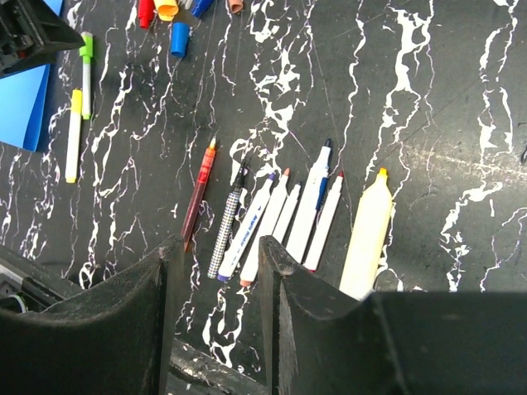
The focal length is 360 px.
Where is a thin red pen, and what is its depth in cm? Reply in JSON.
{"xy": [207, 163], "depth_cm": 35.4}
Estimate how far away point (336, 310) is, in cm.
7.2
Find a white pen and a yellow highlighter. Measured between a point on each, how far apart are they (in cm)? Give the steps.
White pen: at (234, 253), depth ≈ 33.3 cm
Yellow highlighter: at (75, 117), depth ≈ 47.0 cm
Gap across the image ≈ 26.3 cm
Depth gap = 47.0 - 33.3 = 13.7 cm
Distance = √(gap across the image² + depth gap²) = √(26.3² + 13.7²) = 29.7 cm
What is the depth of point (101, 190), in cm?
44.9
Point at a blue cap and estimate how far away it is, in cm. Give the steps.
Pixel: (180, 28)
Opposite edges: (177, 56), (181, 22)
Span in the image = √((181 - 177)² + (56 - 22)²) = 34 px
Real span ≈ 3.5 cm
Distance = focal length × real span / span in the image = 360 × 3.5 / 34 = 37.1 cm
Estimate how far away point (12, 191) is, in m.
0.564
